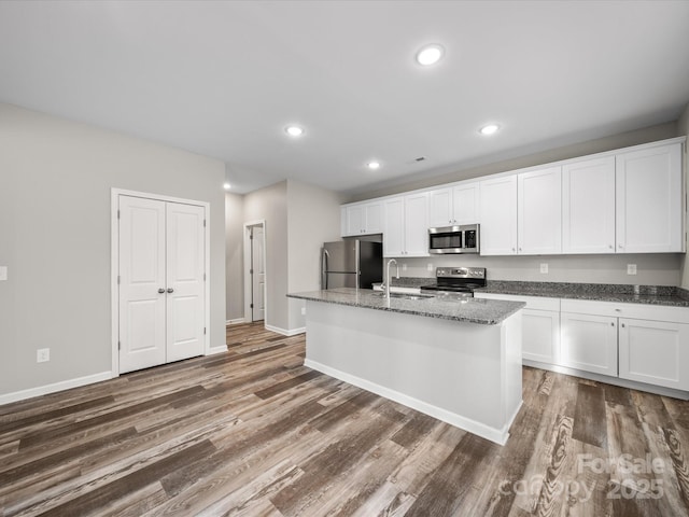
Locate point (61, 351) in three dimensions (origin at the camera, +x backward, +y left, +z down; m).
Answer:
(-2.88, 2.84, 0.94)

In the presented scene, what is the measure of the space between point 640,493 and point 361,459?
4.96ft

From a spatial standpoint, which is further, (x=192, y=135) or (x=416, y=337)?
(x=192, y=135)

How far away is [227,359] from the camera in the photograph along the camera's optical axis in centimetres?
378

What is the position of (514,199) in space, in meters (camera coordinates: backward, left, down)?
(-3.77, -2.23, -0.77)

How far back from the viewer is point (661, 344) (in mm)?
2641

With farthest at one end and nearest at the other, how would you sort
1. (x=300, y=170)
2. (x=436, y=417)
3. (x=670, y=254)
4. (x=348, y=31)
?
(x=300, y=170) → (x=670, y=254) → (x=436, y=417) → (x=348, y=31)

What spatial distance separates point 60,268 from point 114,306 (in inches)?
23.8

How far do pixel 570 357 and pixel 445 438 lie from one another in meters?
2.04

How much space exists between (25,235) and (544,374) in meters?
5.48

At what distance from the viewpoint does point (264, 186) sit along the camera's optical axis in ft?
18.1

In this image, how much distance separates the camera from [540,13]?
5.47 ft

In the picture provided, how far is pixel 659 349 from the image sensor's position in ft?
8.68

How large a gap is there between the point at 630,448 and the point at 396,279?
361cm

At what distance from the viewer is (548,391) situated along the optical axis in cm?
277

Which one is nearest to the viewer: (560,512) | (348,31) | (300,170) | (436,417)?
(560,512)

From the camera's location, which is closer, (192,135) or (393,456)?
(393,456)

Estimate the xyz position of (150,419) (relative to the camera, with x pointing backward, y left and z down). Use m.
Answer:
(-2.34, 1.59, 1.32)

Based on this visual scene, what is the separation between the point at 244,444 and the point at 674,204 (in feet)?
14.4

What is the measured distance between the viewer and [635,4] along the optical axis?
1.61 m

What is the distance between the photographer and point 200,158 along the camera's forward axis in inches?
154

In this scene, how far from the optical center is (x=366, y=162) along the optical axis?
13.8 feet

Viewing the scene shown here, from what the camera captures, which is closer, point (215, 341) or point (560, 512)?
point (560, 512)
